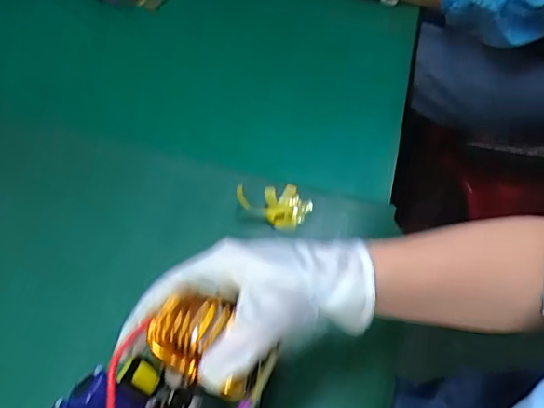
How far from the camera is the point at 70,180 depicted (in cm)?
54.2

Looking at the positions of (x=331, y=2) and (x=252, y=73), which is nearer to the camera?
(x=331, y=2)

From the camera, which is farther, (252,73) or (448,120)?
(252,73)

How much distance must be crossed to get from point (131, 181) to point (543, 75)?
65.6 centimetres

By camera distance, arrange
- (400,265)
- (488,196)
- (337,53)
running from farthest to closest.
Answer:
1. (488,196)
2. (337,53)
3. (400,265)

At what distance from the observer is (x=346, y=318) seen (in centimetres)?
35.1

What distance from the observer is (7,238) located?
0.525 m

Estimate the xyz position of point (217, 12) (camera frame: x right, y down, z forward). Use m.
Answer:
(-0.097, -0.341, 0.947)

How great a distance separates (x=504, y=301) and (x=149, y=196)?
33.6cm

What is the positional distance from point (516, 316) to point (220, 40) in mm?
759

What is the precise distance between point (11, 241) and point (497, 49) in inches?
27.43

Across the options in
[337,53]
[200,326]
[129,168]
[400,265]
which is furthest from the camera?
[337,53]

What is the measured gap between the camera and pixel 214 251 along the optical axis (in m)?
0.334

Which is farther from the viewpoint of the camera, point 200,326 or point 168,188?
point 168,188

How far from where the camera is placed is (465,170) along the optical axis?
99.7 cm

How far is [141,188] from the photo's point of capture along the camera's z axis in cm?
53.3

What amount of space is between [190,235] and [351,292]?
0.227m

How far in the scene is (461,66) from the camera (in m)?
0.797

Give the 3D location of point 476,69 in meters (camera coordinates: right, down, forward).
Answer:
(0.305, -0.201, 0.794)

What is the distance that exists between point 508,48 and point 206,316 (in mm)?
681

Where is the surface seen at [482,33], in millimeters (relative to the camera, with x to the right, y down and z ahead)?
(301, -245, 761)

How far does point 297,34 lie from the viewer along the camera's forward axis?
3.044 ft

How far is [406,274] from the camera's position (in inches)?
15.07
